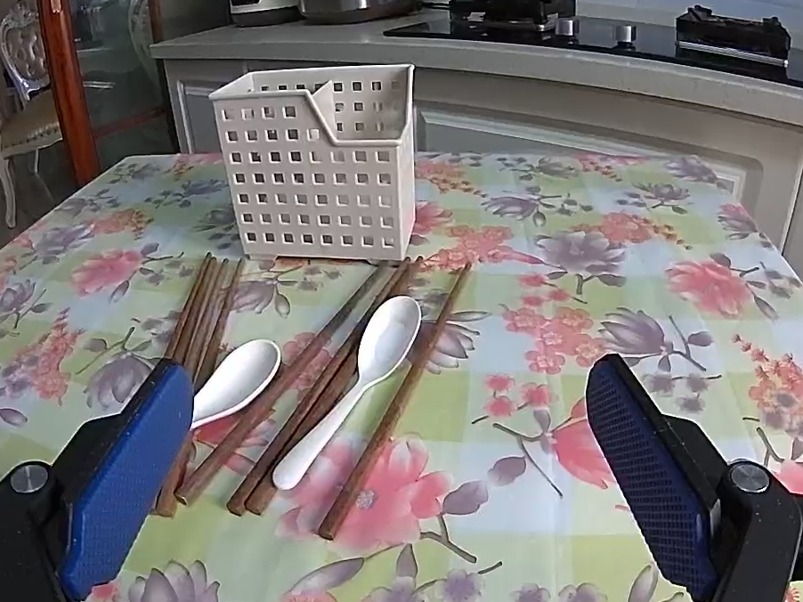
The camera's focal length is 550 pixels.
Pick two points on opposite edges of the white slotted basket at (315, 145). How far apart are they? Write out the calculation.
Physical size ≈ 16.3 cm
Opposite edges: (311, 68), (315, 256)
Apparent size = √((315 - 311)² + (256 - 68)²) = 188 px
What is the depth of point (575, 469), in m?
0.257
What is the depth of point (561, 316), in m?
0.374
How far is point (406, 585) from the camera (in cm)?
20.7
